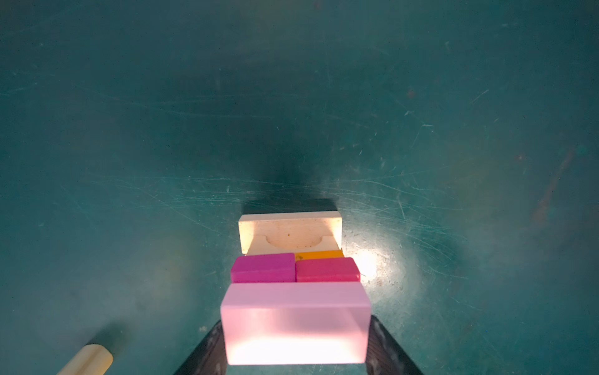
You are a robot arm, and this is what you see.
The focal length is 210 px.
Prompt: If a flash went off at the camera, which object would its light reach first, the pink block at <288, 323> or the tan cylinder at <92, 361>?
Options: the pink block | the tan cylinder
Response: the pink block

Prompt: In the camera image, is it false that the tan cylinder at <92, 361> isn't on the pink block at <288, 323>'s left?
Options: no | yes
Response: yes

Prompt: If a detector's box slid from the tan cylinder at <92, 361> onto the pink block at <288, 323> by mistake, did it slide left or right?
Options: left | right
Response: right

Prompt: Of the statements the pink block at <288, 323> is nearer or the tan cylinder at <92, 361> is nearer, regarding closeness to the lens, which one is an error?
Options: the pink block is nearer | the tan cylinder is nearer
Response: the tan cylinder is nearer

